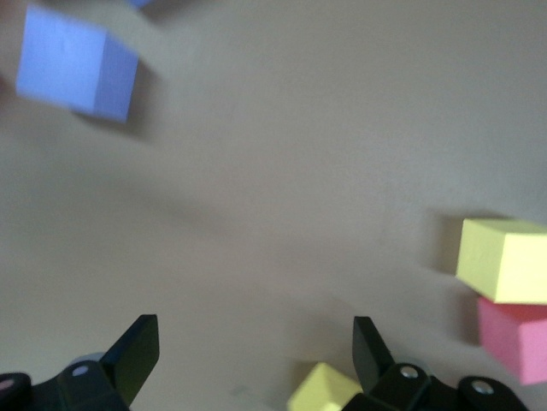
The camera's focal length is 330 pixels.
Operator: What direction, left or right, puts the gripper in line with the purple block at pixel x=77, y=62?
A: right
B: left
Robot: B: left
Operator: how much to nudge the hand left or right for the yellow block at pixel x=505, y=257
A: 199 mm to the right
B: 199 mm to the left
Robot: A: 199 mm to the right
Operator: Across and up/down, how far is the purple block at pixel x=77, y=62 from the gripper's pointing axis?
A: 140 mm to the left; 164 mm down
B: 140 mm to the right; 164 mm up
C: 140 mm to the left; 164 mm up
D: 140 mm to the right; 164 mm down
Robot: C: 140 mm to the left; 164 mm up
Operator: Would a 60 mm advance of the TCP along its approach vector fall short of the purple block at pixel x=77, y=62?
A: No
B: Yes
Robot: B: Yes
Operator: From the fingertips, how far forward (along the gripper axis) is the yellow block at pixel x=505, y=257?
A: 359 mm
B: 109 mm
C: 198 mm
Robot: B: 109 mm
